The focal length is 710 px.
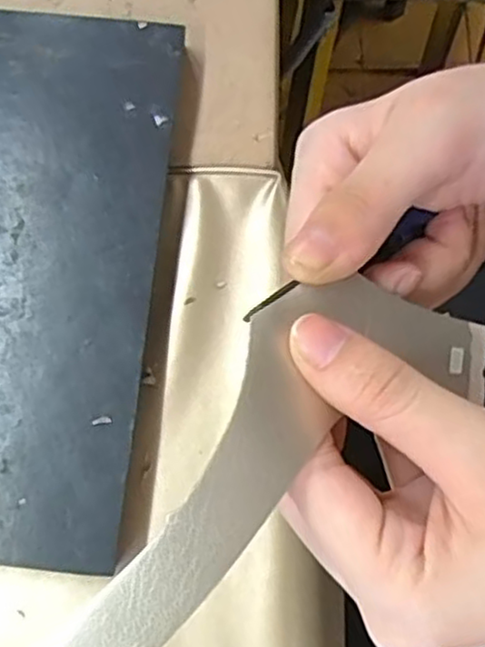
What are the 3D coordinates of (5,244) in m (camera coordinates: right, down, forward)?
(-0.121, -0.039, 0.370)

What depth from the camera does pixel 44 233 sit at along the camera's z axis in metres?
0.370

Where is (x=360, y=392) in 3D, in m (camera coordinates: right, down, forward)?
(0.028, 0.017, 0.167)

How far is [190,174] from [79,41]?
0.096 m

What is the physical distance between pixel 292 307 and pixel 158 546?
0.225ft

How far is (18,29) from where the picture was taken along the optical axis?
1.363 feet

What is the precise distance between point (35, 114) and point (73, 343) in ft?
0.435

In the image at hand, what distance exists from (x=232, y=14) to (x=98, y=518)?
307 millimetres

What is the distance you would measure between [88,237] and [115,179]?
0.036 m

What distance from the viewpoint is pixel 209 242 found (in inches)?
15.34

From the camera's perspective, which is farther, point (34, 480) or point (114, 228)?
point (114, 228)

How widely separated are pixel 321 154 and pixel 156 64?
228mm

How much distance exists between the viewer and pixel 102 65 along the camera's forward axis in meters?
0.405

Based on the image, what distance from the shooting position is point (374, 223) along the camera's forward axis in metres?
0.185

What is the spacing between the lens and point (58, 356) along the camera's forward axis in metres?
0.348

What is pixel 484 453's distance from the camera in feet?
0.525

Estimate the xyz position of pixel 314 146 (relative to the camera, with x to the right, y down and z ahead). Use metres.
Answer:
(0.021, -0.051, 0.212)

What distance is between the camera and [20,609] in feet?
1.073

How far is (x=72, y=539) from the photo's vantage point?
31.7 centimetres
